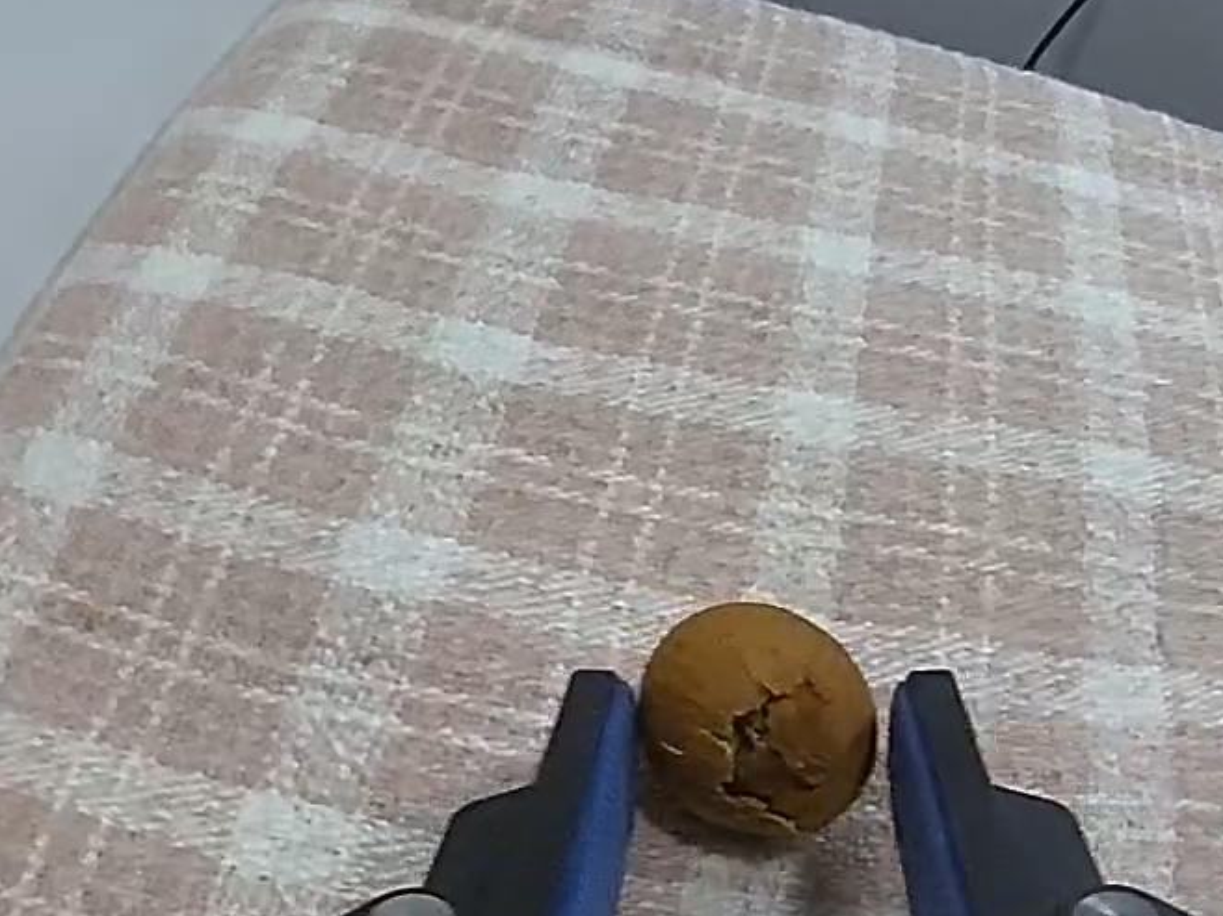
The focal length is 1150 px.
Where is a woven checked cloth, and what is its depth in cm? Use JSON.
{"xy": [532, 305], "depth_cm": 17.4}
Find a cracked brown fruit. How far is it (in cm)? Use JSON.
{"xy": [761, 723], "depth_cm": 11.6}
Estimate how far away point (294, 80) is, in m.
0.197
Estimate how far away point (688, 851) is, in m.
0.125
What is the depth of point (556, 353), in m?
0.168
